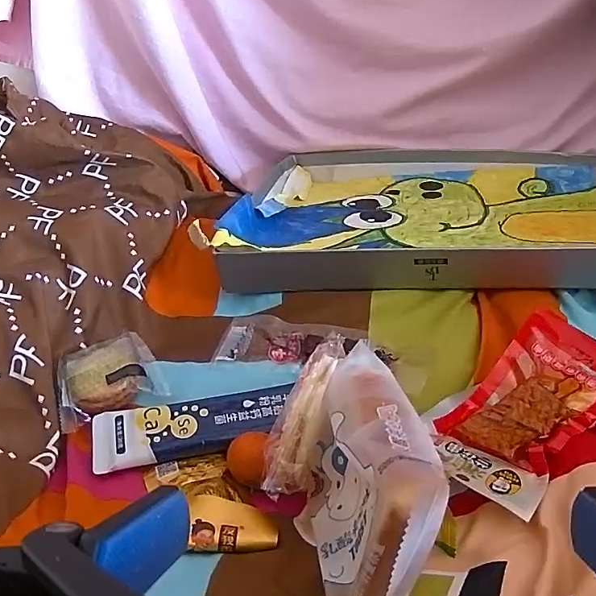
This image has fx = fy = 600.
**A scan reads the image's pixels row by row starting from the bottom. Which does it reach first, the wrapped round biscuit at (103, 381) or the yellow sachet at (214, 514)?**
the yellow sachet

**If the image is split into two equal columns numbered 0 and 1 from the right, which holds the navy-and-white stick pack at (182, 429), column 1 or column 0?**
column 1

**Suppose the red spicy-strip packet at (536, 393) slid a tiny bit right within the picture. Would its on-screen distance from the navy-and-white stick pack at (182, 429) grow?**
yes

**Which vertical line of a 3x3 composition grid lies farther from the wrapped round biscuit at (103, 381): left or right?**
right

